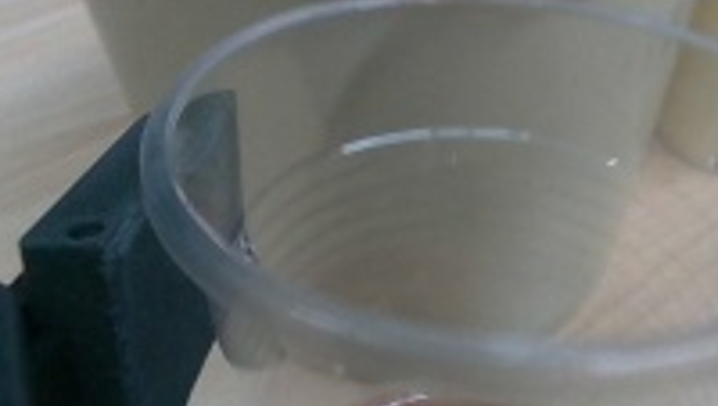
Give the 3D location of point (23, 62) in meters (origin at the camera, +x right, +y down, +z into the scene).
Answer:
(-0.130, -0.055, 0.310)

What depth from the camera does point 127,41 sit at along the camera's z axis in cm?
16.4

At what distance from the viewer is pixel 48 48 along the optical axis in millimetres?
316

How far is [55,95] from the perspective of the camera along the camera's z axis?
29.6 centimetres

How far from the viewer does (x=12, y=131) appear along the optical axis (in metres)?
0.283

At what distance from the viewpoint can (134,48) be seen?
163mm

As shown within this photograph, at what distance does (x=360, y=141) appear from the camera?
13.3 cm

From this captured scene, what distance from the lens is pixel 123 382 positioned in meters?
0.076

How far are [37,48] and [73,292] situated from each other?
273 millimetres

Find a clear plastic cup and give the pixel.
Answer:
(450, 346)

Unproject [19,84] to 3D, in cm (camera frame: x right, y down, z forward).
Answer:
(-12.7, -4.5, 30.1)

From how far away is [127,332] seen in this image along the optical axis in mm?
75
